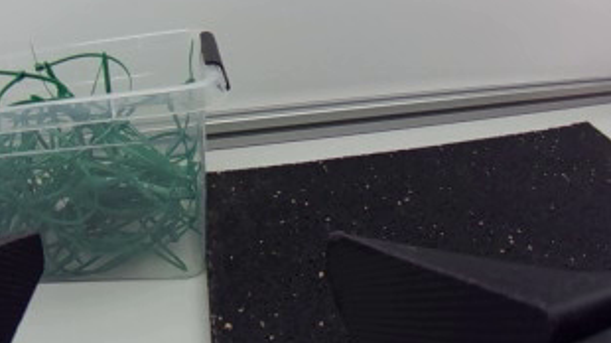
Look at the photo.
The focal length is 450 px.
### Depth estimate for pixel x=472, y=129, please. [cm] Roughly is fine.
Pixel x=472, y=129 sits about 64 centimetres away.

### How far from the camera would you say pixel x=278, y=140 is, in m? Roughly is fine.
Pixel x=278, y=140 sits about 0.59 metres away.

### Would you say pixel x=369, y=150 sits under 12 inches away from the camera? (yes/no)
no

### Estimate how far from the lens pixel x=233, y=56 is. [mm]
Roughly 572 millimetres.

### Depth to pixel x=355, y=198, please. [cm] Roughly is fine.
It's 46 centimetres away.

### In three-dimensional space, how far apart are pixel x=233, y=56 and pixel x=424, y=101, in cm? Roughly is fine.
Estimated: 28 centimetres.

